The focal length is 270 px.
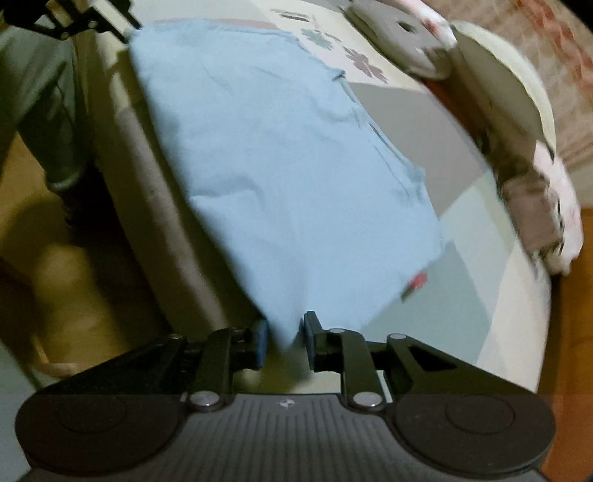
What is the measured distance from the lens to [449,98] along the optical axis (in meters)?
0.603

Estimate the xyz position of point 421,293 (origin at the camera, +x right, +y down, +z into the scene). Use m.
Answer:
(0.135, 0.038, 0.253)

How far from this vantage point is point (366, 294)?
0.190 metres

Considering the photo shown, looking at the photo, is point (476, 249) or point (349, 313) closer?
point (349, 313)

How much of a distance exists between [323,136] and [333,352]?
20.0cm

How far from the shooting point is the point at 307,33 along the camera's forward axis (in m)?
0.381

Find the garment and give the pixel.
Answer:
(281, 178)

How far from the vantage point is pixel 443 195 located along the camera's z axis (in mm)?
355

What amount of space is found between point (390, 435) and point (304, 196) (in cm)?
17.0

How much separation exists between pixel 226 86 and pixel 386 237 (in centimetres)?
18.2

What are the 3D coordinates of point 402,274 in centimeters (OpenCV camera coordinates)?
(9.5, 1.6, 21.5)

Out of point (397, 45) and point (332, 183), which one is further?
point (397, 45)

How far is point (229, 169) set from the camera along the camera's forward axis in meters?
0.163

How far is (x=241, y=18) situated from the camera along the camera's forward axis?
309 millimetres

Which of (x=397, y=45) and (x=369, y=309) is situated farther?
(x=397, y=45)

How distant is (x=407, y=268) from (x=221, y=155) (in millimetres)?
171

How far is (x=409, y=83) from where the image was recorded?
0.502 m

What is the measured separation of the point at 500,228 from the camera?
45.2cm
